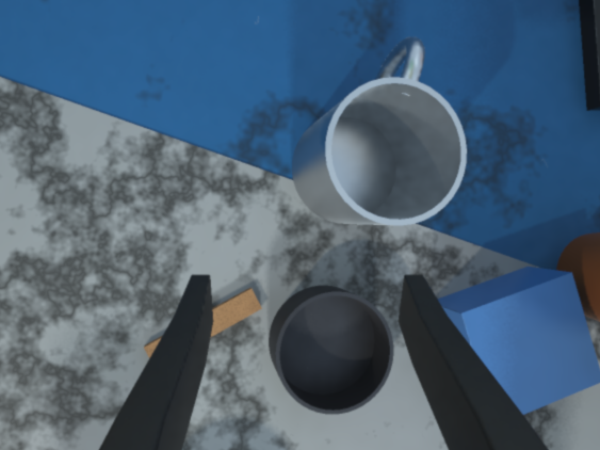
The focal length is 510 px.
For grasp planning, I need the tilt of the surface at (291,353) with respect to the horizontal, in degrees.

0 degrees

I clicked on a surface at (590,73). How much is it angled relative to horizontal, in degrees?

90 degrees

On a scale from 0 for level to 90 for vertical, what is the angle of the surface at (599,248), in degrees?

83 degrees

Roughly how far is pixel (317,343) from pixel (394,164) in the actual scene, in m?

0.128 metres

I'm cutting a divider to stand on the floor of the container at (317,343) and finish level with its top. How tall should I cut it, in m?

0.027 metres

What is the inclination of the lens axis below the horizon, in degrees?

79 degrees

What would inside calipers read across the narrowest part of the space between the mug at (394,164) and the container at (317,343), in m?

0.041 metres

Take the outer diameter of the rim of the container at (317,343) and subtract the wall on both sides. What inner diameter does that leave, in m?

0.067 metres

